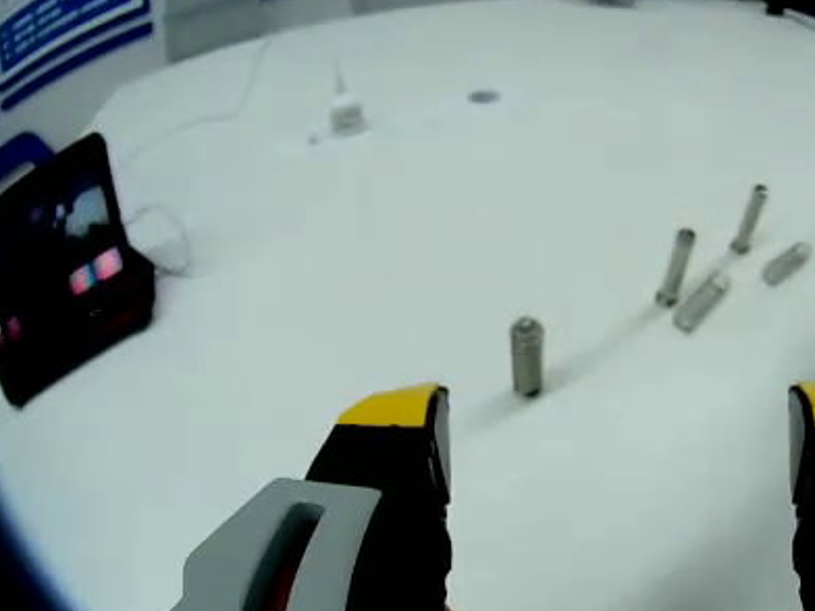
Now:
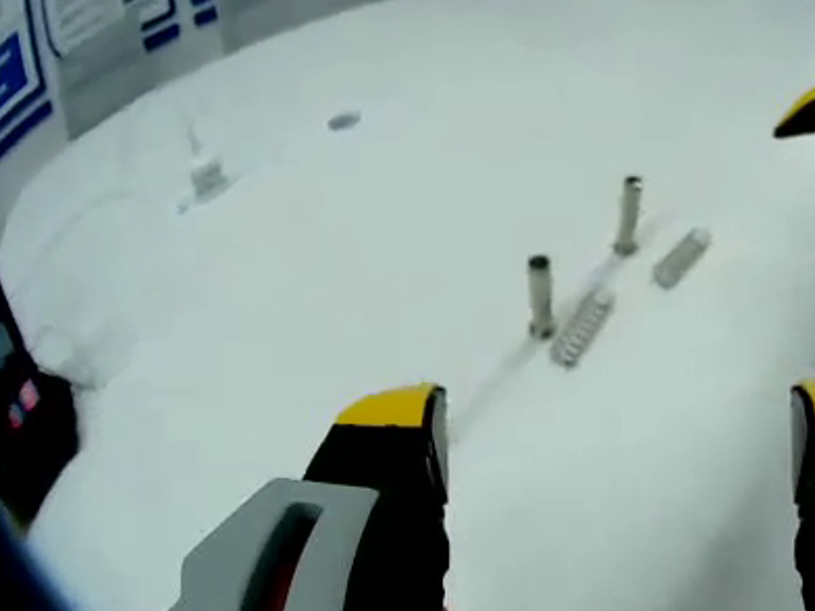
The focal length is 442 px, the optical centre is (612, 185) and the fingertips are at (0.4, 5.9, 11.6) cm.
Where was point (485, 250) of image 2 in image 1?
[605, 235]
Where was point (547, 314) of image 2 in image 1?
[676, 285]
